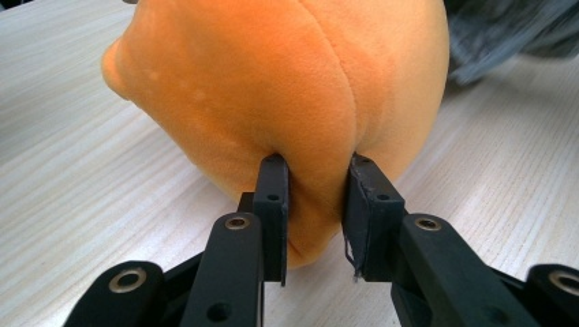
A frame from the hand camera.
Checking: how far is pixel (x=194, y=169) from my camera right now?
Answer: Roughly 6.5 in.
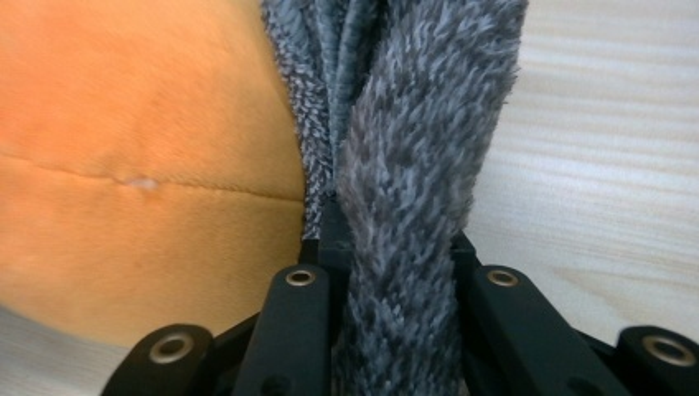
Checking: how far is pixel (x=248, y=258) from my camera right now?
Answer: Roughly 4.9 in.
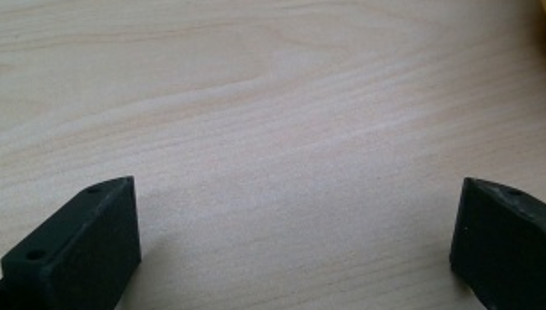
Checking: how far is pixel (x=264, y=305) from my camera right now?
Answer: Roughly 3.9 in.
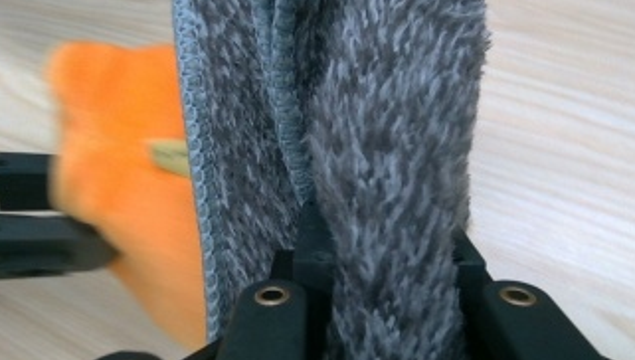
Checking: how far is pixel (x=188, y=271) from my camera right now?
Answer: Roughly 4.6 in.
